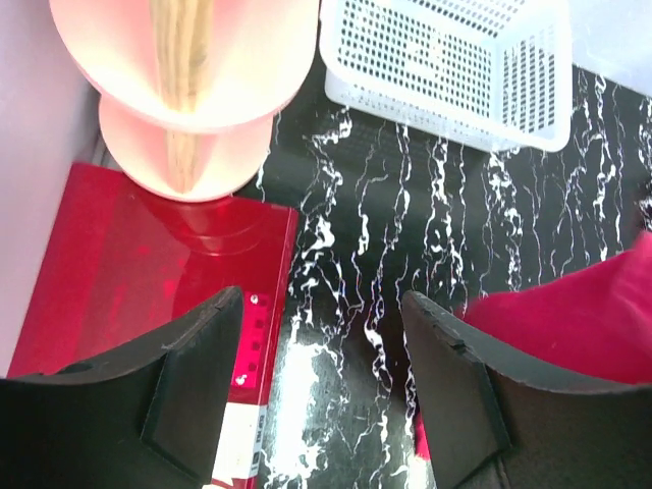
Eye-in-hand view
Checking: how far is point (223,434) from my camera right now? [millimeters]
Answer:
403
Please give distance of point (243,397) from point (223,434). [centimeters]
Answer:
4.0
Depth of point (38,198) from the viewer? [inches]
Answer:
13.9
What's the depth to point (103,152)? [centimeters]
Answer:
43.1
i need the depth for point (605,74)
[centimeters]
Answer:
72.4
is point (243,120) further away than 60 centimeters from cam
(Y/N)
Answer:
N
